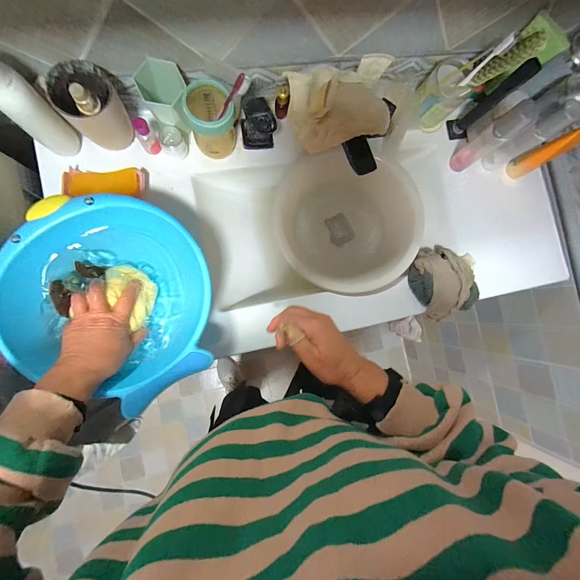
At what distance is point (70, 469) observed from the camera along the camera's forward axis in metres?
0.298

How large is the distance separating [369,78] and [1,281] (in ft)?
2.058

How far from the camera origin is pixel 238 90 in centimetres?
38.9

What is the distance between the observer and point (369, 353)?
1358 millimetres

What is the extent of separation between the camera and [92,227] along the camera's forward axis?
0.417m

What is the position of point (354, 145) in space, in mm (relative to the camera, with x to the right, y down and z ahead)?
(104, -232, 443)

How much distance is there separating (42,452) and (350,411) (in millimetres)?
340

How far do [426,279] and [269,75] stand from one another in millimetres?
468

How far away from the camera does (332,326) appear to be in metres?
0.363

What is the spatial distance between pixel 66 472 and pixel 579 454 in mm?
1075

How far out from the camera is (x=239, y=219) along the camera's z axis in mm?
536

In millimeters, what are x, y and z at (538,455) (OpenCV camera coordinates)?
(721, 480, 800)

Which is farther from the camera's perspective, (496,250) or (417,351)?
(417,351)

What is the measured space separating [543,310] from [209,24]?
0.936 metres

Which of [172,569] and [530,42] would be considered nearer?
[172,569]

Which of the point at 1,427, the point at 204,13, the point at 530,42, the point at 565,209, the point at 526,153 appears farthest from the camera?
the point at 565,209

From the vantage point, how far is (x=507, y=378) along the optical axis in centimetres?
85.2

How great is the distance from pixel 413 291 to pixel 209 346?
0.408 m

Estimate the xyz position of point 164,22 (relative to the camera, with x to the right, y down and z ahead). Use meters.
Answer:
(-0.167, -0.354, 0.366)

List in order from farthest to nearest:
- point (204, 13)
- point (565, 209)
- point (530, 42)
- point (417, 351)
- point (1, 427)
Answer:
point (417, 351) > point (565, 209) > point (530, 42) > point (204, 13) > point (1, 427)

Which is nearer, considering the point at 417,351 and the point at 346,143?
the point at 346,143

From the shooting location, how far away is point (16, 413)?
28.2 centimetres

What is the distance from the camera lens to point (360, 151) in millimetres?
445
